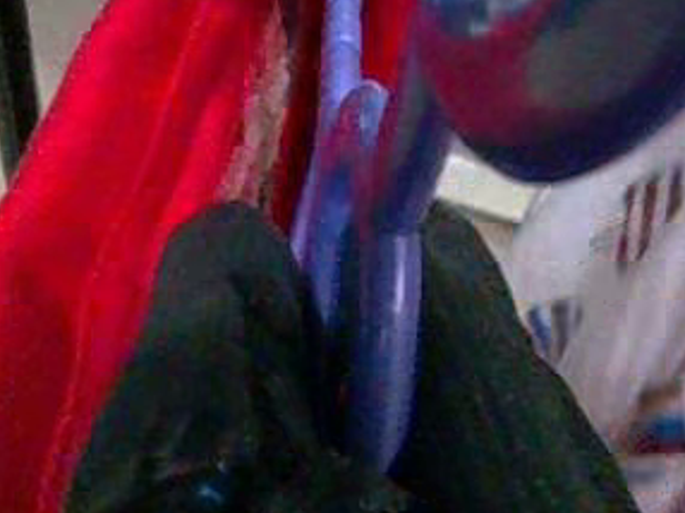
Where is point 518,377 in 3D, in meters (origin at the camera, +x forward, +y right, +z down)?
(0.068, 0.012, 0.008)

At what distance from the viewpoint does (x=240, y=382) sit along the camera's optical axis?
0.063 metres

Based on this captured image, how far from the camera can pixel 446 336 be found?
7.1 cm

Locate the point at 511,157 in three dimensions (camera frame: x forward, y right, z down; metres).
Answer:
(0.060, 0.010, -0.006)

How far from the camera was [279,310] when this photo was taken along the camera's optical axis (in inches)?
2.76

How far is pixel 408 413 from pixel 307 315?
11mm

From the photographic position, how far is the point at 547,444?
0.065 m

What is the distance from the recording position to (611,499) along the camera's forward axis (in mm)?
64

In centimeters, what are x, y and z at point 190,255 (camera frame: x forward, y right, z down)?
(7.6, -1.2, 0.0)

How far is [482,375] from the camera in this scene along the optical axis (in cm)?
6.8

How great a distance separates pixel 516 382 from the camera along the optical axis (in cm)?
6.8

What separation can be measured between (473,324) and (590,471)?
13mm

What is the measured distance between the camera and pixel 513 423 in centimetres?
6.6

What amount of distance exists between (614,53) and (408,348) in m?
0.025

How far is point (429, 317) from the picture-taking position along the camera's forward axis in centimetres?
7.2
